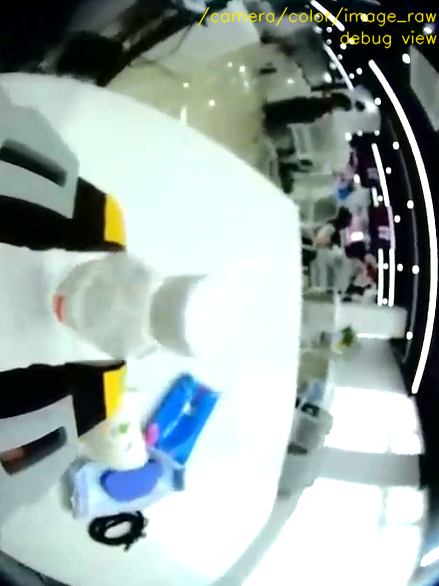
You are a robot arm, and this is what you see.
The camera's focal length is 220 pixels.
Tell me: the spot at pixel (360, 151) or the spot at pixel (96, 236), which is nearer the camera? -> the spot at pixel (96, 236)
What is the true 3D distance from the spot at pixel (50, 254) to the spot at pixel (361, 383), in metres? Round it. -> around 5.1 m
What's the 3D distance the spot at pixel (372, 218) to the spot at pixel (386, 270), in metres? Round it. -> around 3.1 m
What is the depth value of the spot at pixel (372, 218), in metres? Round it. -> around 2.3 m
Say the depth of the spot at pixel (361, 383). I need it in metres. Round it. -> around 3.7 m
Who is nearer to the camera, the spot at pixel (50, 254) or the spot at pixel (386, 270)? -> the spot at pixel (50, 254)
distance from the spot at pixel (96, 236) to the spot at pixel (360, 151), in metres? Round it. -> around 3.8 m
